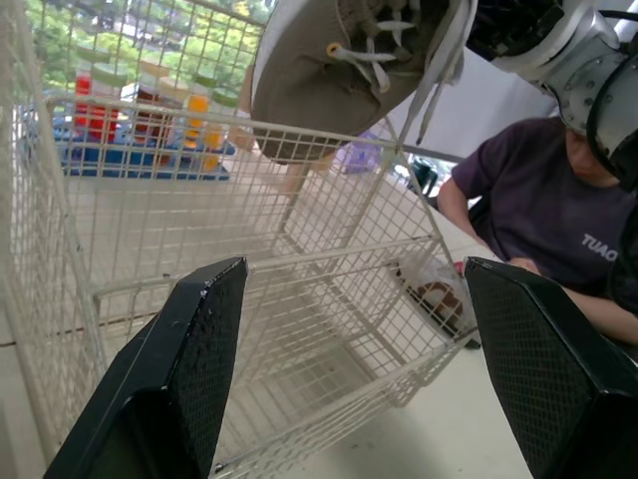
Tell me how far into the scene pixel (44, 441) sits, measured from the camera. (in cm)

19.5 centimetres

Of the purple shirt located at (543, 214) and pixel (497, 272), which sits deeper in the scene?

The purple shirt located at (543, 214)

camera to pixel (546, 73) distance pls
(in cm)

25.9 centimetres

